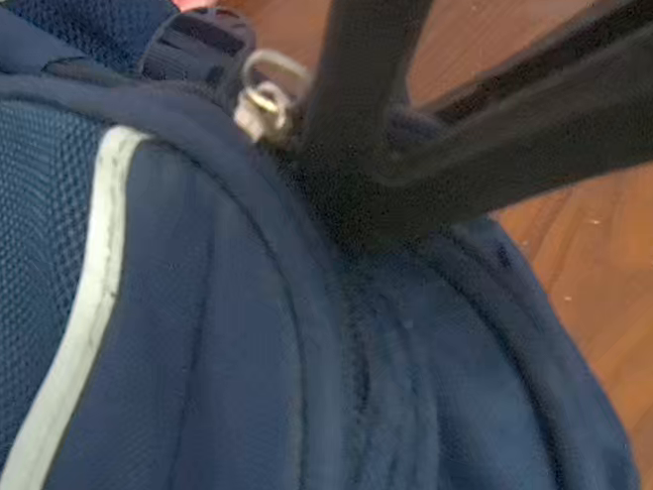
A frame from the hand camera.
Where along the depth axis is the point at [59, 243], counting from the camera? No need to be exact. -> 4 in
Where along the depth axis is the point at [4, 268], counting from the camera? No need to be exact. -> 5 in
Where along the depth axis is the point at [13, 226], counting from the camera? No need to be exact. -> 5 in
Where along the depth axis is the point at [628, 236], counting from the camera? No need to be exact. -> 11 in
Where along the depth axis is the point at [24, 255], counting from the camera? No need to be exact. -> 5 in
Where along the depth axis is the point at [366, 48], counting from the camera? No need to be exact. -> 3 in
